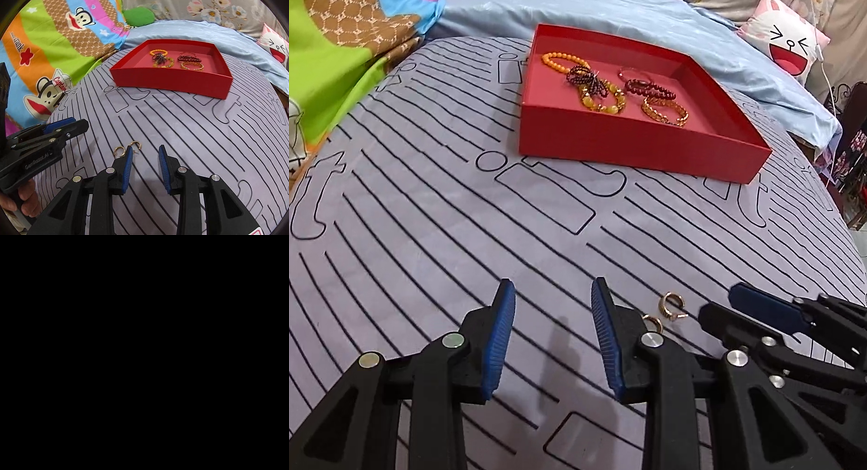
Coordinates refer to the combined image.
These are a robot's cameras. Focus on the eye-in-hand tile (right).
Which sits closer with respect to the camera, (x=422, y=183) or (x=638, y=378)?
(x=638, y=378)

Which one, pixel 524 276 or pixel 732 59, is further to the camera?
pixel 732 59

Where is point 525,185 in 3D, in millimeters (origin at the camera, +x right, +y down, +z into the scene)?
(-39, -37, 209)

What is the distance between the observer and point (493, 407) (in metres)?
0.125

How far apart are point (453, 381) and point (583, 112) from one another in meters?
0.183

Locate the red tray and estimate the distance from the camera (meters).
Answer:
(636, 150), 0.226 meters

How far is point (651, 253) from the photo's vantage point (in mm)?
200

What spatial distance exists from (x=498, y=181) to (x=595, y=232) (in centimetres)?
8.0

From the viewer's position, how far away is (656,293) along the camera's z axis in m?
0.183

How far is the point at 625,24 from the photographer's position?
44.9 centimetres

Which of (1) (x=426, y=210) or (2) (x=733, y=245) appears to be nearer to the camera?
(1) (x=426, y=210)

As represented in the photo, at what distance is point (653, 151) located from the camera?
22.7 cm

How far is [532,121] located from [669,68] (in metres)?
0.311

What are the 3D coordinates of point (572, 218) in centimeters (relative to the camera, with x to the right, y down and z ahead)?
(-0.4, -1.1, 20.2)

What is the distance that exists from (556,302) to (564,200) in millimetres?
78

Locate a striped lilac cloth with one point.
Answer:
(439,244)

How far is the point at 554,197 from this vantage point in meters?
0.209

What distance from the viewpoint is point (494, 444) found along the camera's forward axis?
11.3 centimetres

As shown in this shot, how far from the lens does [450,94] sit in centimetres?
26.0
